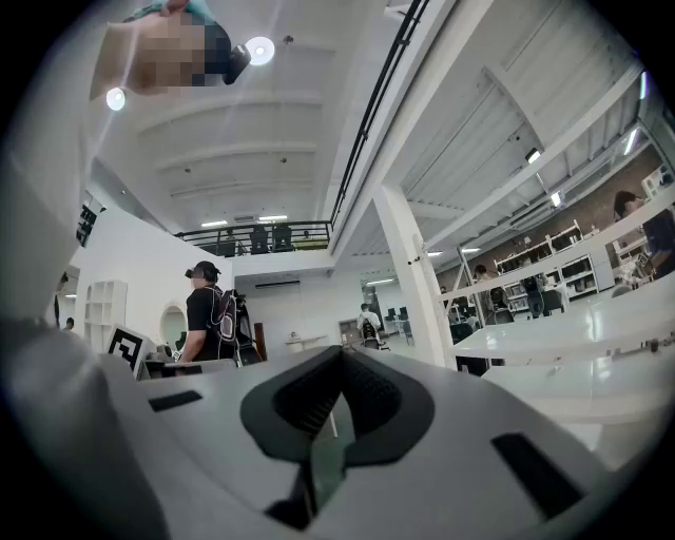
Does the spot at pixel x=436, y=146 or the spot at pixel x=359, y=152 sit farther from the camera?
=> the spot at pixel x=359, y=152
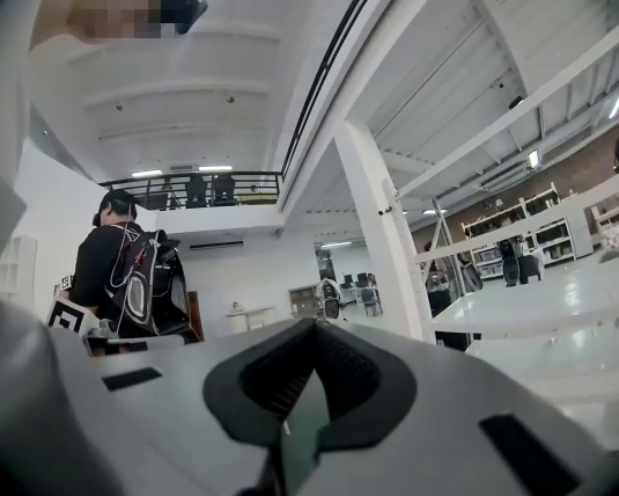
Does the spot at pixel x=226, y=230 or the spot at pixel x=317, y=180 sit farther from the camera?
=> the spot at pixel x=226, y=230
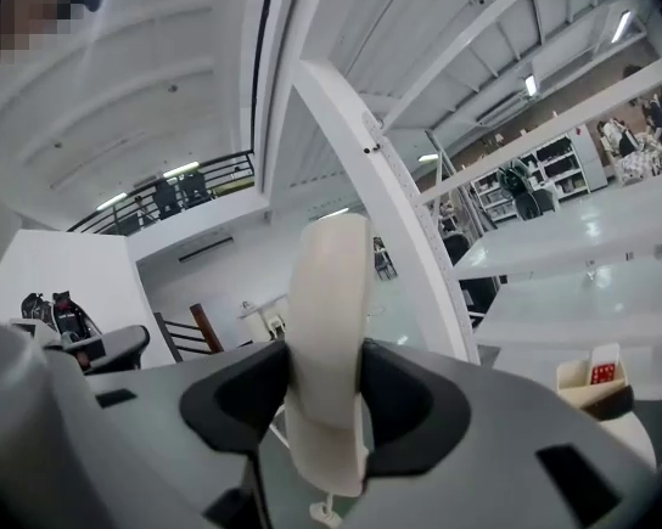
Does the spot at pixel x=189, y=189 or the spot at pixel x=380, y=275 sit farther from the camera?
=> the spot at pixel x=380, y=275
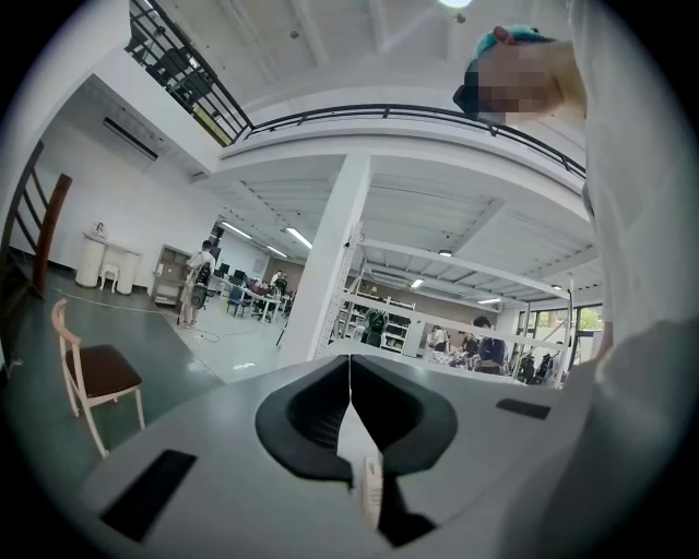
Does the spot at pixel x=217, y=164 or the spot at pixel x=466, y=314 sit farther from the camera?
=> the spot at pixel x=466, y=314
